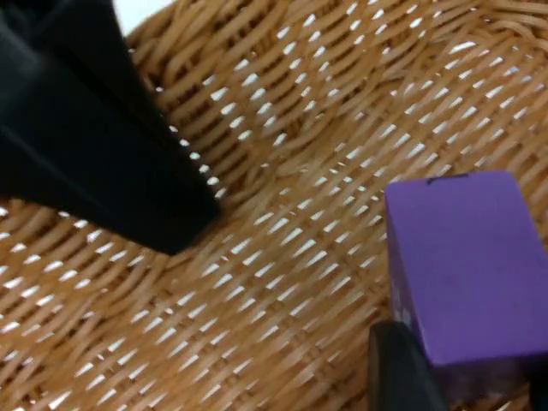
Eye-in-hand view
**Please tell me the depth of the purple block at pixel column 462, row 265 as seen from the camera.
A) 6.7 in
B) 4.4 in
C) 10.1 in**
B

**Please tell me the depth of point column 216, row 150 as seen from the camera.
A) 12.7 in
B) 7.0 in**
B

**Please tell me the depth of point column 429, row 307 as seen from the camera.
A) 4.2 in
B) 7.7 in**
A

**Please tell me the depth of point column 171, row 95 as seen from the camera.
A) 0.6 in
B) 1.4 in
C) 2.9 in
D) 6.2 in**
D

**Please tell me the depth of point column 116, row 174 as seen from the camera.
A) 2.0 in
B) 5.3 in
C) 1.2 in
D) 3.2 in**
B

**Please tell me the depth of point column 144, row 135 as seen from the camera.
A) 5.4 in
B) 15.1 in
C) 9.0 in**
A

